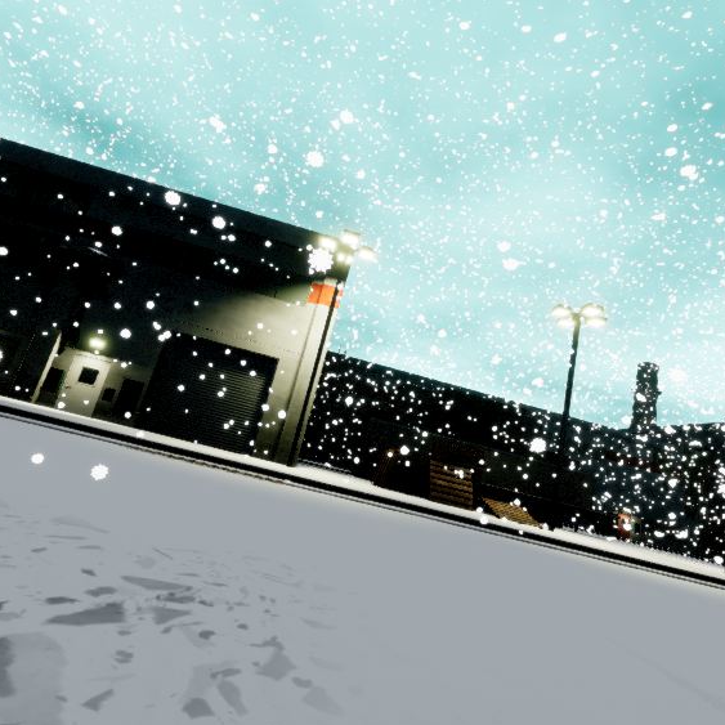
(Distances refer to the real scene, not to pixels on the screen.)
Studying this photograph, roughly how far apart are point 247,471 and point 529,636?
9.32 meters

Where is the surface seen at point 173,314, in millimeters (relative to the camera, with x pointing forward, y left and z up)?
(18414, 8491, 2125)

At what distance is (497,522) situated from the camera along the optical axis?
1373cm

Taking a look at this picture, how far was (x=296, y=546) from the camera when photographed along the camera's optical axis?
4.26 m

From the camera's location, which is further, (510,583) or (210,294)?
(210,294)

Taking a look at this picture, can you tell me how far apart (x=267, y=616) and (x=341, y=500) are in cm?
865

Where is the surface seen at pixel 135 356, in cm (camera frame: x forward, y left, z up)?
(1780, 986, 27)

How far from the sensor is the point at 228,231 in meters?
19.6

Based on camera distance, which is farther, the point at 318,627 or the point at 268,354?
the point at 268,354

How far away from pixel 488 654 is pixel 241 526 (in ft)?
9.64

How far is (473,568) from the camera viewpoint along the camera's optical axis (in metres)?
5.59

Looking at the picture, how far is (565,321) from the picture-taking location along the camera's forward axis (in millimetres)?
20152

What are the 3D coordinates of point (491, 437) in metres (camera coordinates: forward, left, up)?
(31.31, -9.77, -5.69)

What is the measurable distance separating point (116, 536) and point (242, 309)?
16618 mm

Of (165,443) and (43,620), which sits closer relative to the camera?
(43,620)

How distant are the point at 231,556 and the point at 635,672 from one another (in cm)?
318

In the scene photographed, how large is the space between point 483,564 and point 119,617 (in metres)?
5.48

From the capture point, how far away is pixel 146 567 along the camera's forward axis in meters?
2.65

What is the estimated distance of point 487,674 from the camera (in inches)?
92.4

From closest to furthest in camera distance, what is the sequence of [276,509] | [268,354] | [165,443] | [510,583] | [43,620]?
1. [43,620]
2. [510,583]
3. [276,509]
4. [165,443]
5. [268,354]

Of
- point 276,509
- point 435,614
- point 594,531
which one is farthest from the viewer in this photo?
point 594,531

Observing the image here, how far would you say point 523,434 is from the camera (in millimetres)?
34240

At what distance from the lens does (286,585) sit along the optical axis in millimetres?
3014
